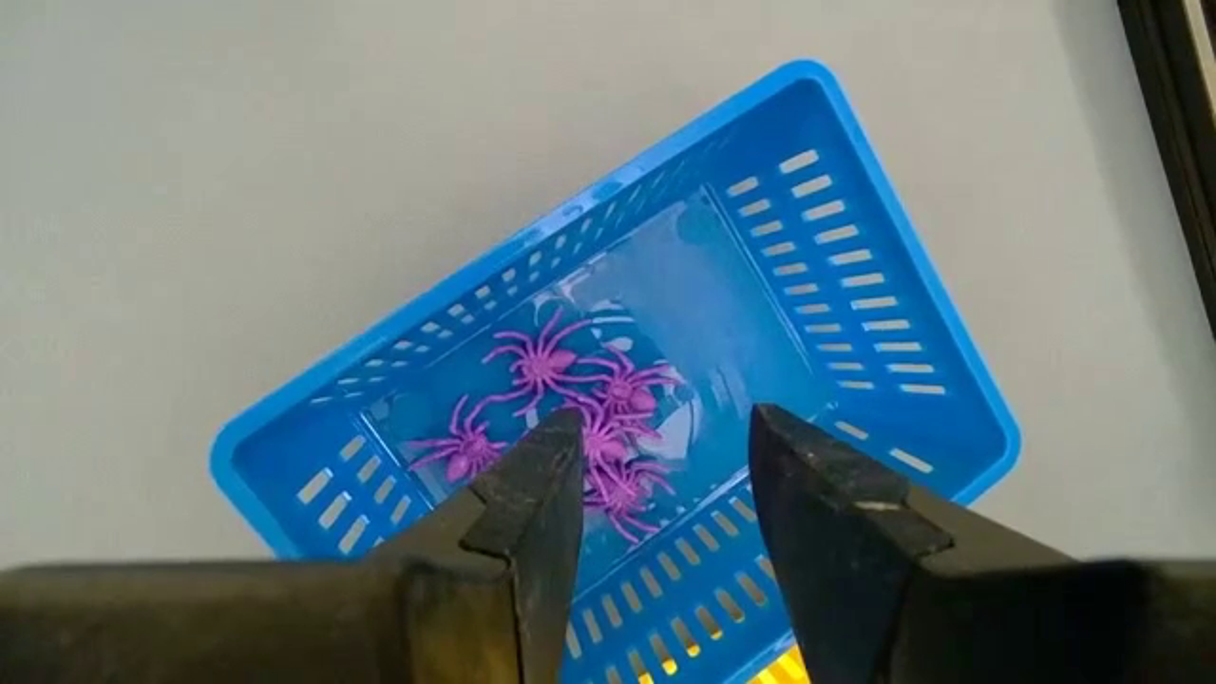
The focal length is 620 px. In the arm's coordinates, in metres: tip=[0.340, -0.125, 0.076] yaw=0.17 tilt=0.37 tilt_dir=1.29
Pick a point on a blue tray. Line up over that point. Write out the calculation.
Blue tray: at (884, 342)
Spot straight below the gripper: (594, 395)
Error right in the picture ≈ 0.076 m
Error up in the picture ≈ 0.016 m
Picture right, in the arm's axes = (cos(yaw), sin(yaw)) = (cos(0.17), sin(0.17)) = (0.986, 0.169)
Picture up, in the arm's axes = (-sin(yaw), cos(yaw)) = (-0.169, 0.986)
Move = error right × picture right + error up × picture up = 0.076 × (0.986, 0.169) + 0.016 × (-0.169, 0.986) = (0.072, 0.029) m
Goal = tip + move = (0.340, -0.125) + (0.072, 0.029) = (0.412, -0.096) m
Distance to move = √(0.072² + 0.029²) = 0.078 m
Lined up to begin with (within 0.02 m)? 0.078 ≥ 0.02, so no
